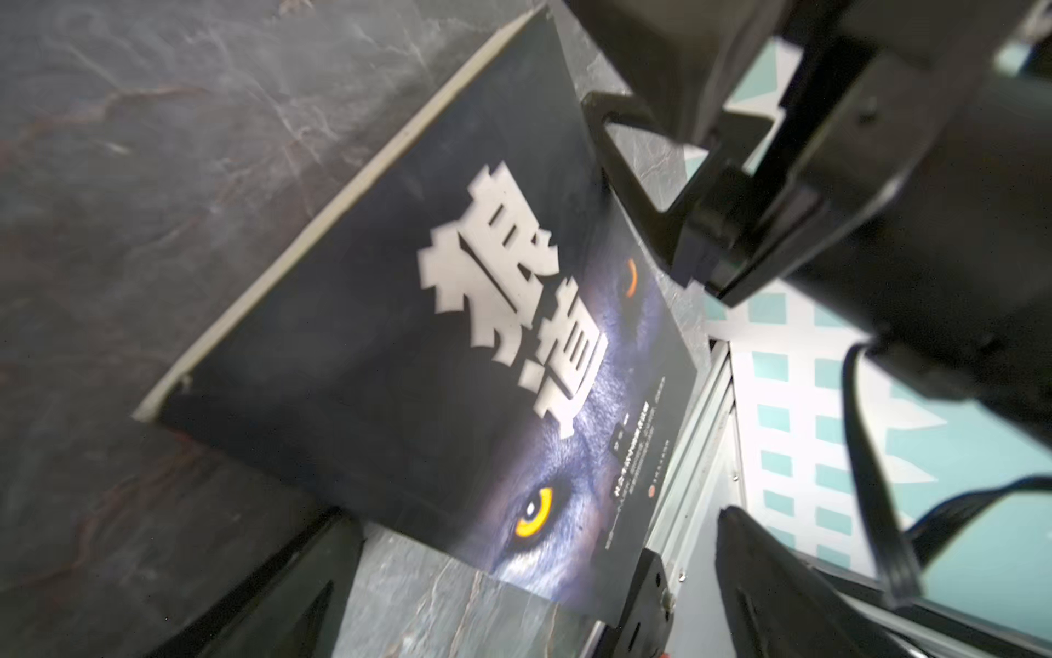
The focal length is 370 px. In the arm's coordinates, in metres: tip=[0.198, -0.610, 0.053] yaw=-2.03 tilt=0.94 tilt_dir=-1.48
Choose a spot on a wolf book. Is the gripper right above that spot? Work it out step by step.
Wolf book: at (455, 341)
Where the gripper would land: (458, 494)
Offset right in the picture ≈ -0.002 m
Offset up in the picture ≈ 0.044 m
Picture right, in the arm's axes = (cos(yaw), sin(yaw)) = (cos(-2.03), sin(-2.03)) = (-0.443, -0.896)
Picture up, in the arm's axes = (-sin(yaw), cos(yaw)) = (0.896, -0.443)
Move = offset right × picture right + offset up × picture up = -0.002 × (-0.443, -0.896) + 0.044 × (0.896, -0.443) = (0.040, -0.018) m
Goal = tip + move = (0.198, -0.610) + (0.040, -0.018) = (0.238, -0.628) m
Distance to move = √(0.040² + (-0.018)²) = 0.044 m
Lined up (within 0.02 m)? 0.044 ≥ 0.02, so no
